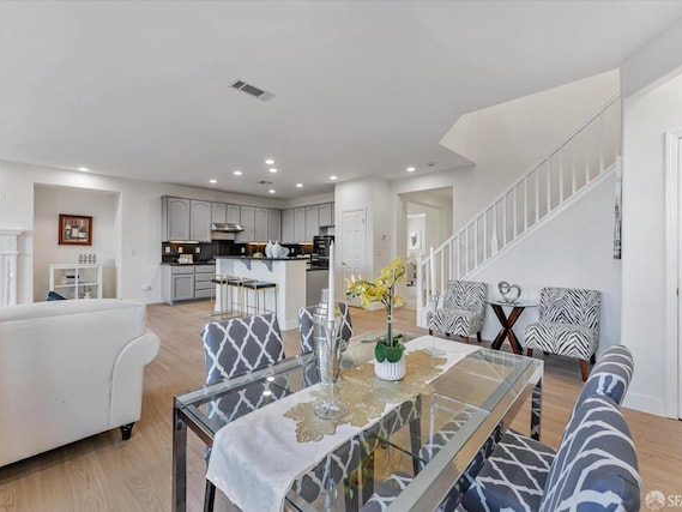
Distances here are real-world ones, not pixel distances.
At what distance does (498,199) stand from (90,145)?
18.0ft

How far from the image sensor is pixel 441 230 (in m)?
9.26

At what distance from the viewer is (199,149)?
4.64m

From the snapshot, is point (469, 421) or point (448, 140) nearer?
point (469, 421)

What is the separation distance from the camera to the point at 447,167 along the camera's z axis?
18.7 feet

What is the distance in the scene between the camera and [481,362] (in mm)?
1725

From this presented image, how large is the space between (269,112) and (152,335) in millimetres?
2394

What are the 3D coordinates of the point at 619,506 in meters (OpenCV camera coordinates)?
(0.39, 0.35, 0.46)

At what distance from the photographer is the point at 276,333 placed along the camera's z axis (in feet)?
5.88

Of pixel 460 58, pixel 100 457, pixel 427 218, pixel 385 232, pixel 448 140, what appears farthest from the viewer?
pixel 427 218

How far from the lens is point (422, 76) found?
2.66 m

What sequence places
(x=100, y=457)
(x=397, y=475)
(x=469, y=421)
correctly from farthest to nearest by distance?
(x=100, y=457) > (x=469, y=421) > (x=397, y=475)

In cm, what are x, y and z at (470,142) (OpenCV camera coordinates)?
(211, -186, 530)

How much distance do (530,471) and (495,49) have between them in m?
2.53

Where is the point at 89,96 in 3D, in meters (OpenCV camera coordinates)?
(-2.33, -1.48, 3.04)

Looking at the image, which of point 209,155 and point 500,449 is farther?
point 209,155

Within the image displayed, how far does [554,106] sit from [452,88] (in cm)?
319

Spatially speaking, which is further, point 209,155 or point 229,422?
point 209,155

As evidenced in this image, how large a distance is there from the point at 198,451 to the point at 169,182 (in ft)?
21.1

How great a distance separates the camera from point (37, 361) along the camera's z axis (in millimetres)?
1704

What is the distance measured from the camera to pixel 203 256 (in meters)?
8.03

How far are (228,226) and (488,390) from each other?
743 centimetres

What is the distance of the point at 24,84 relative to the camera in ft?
9.22
